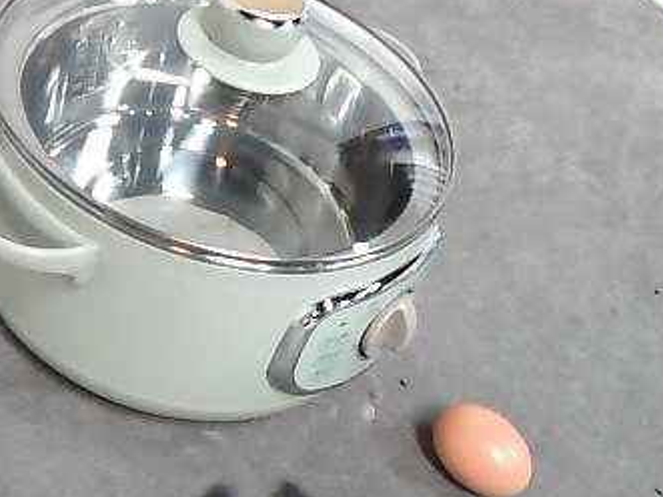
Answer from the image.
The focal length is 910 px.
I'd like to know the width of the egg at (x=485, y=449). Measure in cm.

I'd put it at 6.0 centimeters.

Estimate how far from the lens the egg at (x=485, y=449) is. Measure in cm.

The camera is 48.3 centimeters from the egg at (x=485, y=449).

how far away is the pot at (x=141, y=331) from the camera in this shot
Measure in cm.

I'd estimate 40.8 centimeters.

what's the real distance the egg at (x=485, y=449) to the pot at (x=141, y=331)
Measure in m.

roughly 0.199 meters

